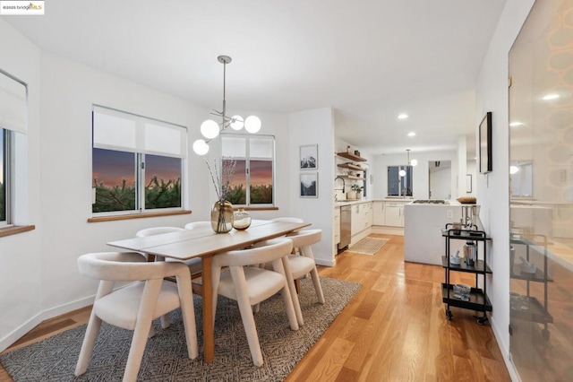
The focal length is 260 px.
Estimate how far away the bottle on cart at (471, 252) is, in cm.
252.3
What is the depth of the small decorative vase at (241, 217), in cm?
271.9
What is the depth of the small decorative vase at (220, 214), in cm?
254.7
